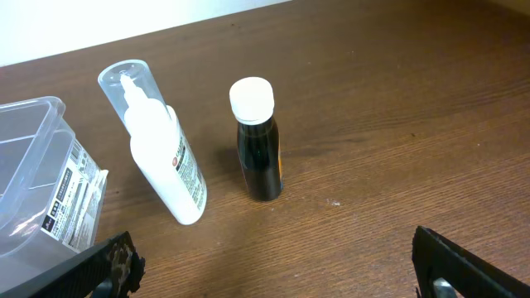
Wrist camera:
Input: Toward the container at (52, 177): must the white cap at (251, 90) shift left or right in the frame?
Output: Left.
Input: What horizontal direction, left or right, takes the whitish translucent bottle to the container at (52, 177) in this picture?
Output: Left.
Input: Toward the white cap at (251, 90) in the image: is the whitish translucent bottle moved up or down?
Output: Up.
